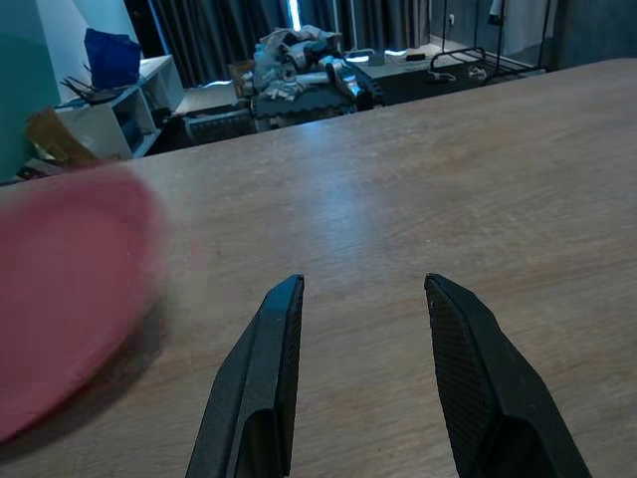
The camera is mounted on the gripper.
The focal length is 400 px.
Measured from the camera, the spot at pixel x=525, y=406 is 6.7 centimeters away.
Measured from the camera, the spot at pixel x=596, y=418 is 17.2 centimeters away.
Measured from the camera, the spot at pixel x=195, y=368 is 22.8 centimeters away.
